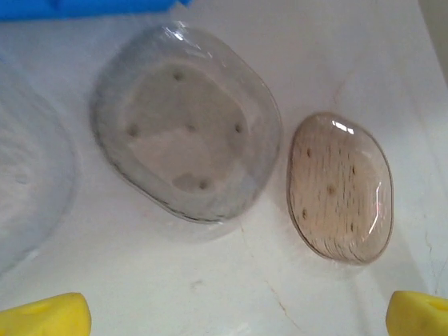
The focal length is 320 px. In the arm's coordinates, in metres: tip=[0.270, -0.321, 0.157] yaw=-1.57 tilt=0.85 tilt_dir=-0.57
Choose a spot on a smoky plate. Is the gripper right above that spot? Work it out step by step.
Smoky plate: at (188, 120)
Going straight down, the gripper lands at: (130, 286)
Error right in the image ≈ 0.036 m
Error up in the image ≈ 0.126 m
Image right, in the arm's axes = (cos(yaw), sin(yaw)) = (cos(-1.57), sin(-1.57)) = (0.001, -1.000)
Image up, in the arm's axes = (-sin(yaw), cos(yaw)) = (1.000, 0.001)
Move = error right * image right + error up * image up = 0.036 * (0.001, -1.000) + 0.126 * (1.000, 0.001) = (0.126, -0.036) m
Target = tip + move = (0.270, -0.321) + (0.126, -0.036) = (0.396, -0.357) m
Distance to move = sqrt(0.126^2 + (-0.036)^2) = 0.131 m
Lined up (within 0.02 m)? 0.131 >= 0.02, so no
